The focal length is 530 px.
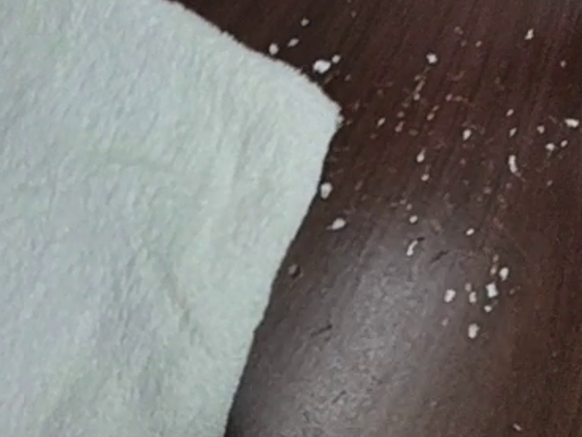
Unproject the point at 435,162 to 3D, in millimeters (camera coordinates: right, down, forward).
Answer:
(45, -18, 163)

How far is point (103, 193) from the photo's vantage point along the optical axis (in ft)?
0.385

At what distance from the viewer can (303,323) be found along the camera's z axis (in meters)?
0.134

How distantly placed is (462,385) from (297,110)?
0.091m

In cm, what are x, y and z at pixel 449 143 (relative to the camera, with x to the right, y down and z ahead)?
(5.2, -2.4, 16.8)

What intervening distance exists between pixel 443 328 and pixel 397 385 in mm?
22

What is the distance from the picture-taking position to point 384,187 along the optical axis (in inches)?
6.05

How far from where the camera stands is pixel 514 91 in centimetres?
18.8

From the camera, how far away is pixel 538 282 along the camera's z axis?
0.167 m

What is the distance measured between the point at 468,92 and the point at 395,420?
0.112 meters

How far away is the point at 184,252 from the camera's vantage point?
4.69 inches

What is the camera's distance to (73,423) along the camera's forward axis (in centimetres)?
10.2

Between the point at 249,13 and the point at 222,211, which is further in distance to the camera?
the point at 249,13

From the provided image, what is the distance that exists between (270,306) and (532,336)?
0.090m

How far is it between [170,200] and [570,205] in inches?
5.78

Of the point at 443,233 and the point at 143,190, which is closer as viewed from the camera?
the point at 143,190

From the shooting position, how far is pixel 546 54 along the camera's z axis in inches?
8.03

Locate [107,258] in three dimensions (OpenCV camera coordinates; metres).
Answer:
(-0.041, 0.009, 0.115)

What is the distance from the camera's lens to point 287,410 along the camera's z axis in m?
0.126

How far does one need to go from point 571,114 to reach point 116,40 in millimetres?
177

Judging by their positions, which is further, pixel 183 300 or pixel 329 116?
pixel 329 116
